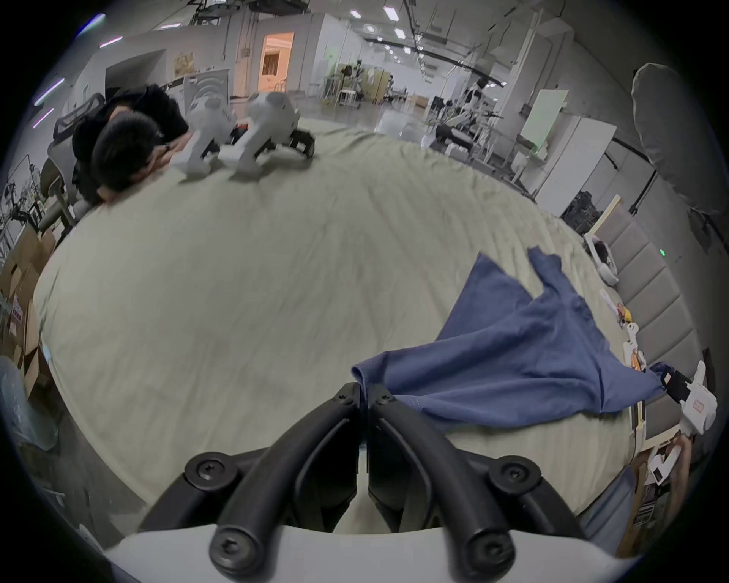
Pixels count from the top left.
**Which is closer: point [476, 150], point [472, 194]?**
point [472, 194]

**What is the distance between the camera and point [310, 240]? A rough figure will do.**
268 mm

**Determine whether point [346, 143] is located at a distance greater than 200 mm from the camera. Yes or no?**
yes

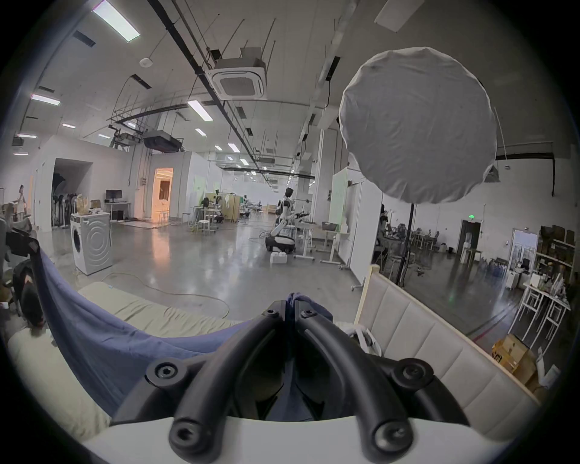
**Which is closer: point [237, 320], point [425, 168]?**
point [425, 168]

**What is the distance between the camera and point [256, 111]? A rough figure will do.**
5544 mm

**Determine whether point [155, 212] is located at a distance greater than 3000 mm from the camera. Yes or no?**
yes

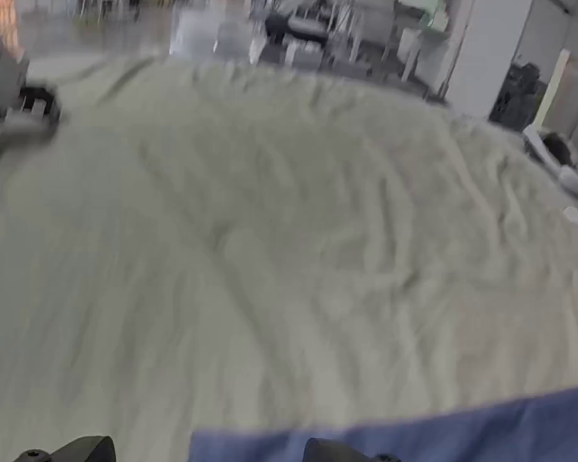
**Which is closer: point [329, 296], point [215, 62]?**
point [329, 296]

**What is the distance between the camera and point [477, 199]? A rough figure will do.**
576 mm

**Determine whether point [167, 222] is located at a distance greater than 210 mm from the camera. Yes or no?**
yes

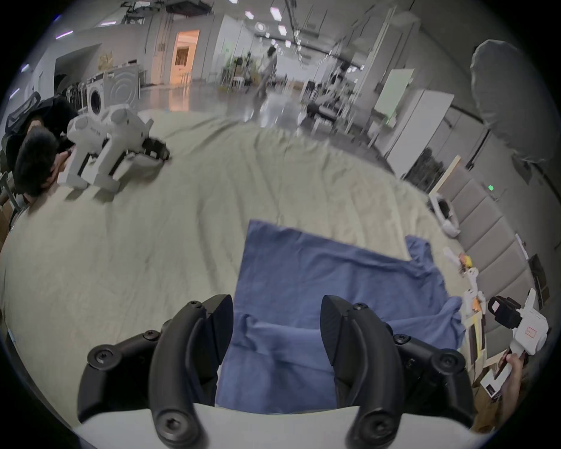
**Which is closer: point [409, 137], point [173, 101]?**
point [409, 137]

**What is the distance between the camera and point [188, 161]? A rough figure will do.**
378 mm

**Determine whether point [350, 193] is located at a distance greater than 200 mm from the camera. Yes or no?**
yes

